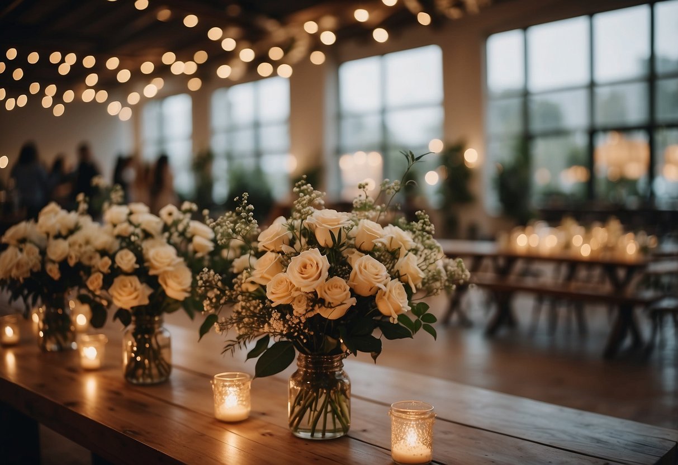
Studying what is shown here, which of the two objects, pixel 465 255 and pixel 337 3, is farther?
pixel 337 3

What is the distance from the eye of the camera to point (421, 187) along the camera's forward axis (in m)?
12.5

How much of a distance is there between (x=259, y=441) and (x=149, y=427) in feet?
1.06

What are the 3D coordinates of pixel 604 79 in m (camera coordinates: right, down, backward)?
(4.41, -2.55, -10.39)

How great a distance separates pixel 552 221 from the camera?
10516 mm

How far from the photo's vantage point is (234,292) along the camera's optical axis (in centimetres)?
163

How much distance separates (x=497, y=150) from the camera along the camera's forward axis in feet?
38.4

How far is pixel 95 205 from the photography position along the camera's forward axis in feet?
8.59

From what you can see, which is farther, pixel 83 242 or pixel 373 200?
pixel 83 242

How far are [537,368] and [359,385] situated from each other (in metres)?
3.19

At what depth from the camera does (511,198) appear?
35.8ft

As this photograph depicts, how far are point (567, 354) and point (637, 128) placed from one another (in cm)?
623

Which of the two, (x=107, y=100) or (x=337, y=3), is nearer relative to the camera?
(x=337, y=3)

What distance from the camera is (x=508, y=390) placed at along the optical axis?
13.9 feet

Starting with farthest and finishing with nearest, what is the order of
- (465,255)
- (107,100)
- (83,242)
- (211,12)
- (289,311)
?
(107,100), (211,12), (465,255), (83,242), (289,311)

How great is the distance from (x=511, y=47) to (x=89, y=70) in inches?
352

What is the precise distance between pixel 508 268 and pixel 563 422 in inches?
202

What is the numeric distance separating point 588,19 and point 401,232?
34.0ft

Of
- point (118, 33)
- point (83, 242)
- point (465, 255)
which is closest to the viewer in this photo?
point (83, 242)

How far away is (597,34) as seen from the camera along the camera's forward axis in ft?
33.9

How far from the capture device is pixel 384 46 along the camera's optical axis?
1294 centimetres

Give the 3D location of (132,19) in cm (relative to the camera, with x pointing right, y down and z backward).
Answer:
(-400, -411, -1209)

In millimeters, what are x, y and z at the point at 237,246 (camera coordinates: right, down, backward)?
(-334, 45, -2053)
